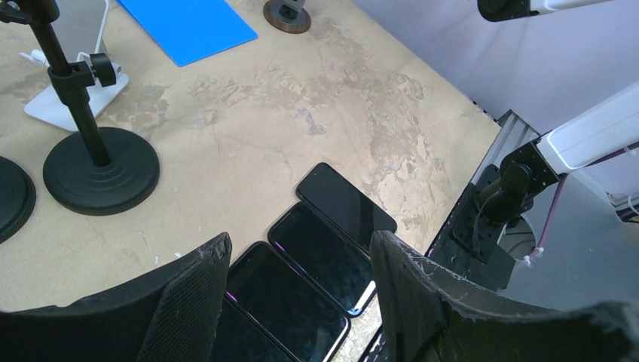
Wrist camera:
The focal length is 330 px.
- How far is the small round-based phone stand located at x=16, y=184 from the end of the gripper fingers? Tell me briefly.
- About 35.5 cm.
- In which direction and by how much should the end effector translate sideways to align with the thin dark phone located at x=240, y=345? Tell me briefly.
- Approximately 7.8 cm left.
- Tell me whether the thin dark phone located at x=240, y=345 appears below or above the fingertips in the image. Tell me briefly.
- In the image, the thin dark phone located at x=240, y=345 is below the fingertips.
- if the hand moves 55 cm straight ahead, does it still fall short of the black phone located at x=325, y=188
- no
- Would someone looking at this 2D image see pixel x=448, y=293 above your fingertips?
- No.
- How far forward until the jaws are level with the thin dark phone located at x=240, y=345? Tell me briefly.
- Estimated 1.9 cm.
